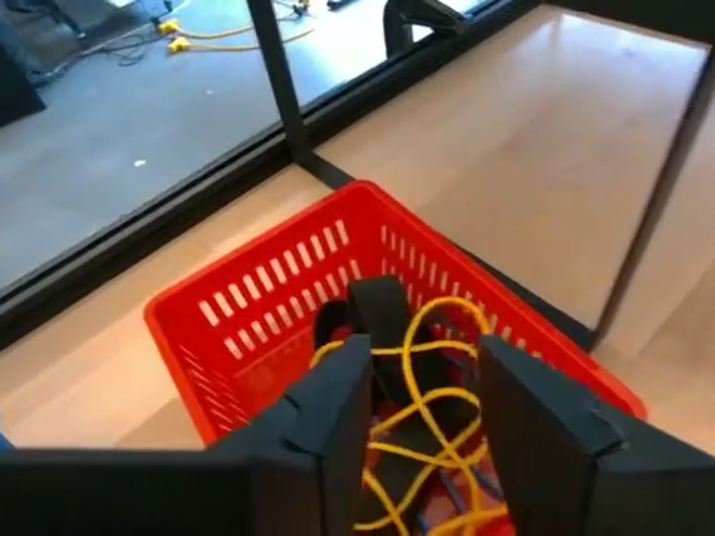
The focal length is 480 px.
what's the real distance pixel (303, 297) to pixel (711, 157) -> Close to 25.6 cm.
What depth does the camera see pixel (303, 297) at? -> Pixel (303, 297) sits about 23.5 cm away.
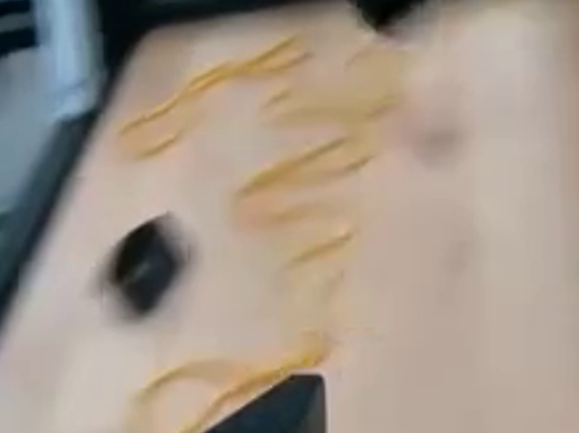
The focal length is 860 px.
what's the real distance pixel (482, 365) to pixel (421, 267) -> Close to 6.8 cm.
What depth does the camera see pixel (178, 30) at? -> Pixel (178, 30) sits about 66.1 cm away.
